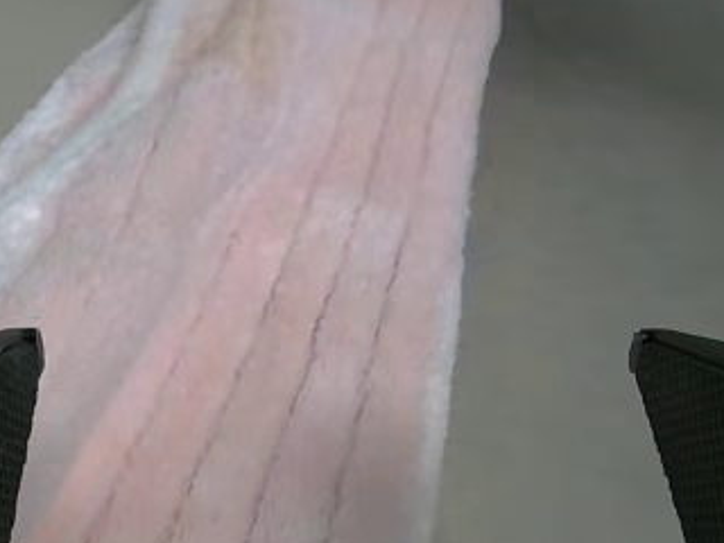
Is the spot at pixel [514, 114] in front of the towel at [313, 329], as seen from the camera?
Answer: No.
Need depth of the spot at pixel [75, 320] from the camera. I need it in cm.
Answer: 15.9 centimetres.
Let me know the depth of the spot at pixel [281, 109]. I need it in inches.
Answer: 8.6 inches.
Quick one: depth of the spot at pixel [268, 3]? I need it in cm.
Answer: 24.8 centimetres.
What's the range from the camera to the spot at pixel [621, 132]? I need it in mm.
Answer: 279 millimetres.
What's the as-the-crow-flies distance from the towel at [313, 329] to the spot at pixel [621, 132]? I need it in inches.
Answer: 5.8 inches.
